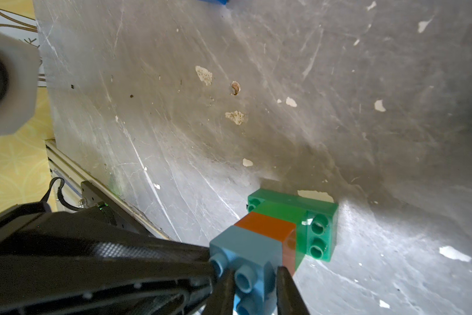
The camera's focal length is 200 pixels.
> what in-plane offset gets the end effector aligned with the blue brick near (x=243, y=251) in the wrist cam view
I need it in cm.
0.4 centimetres to the left, 1.5 centimetres up
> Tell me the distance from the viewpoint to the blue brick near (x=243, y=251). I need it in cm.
9.0 centimetres
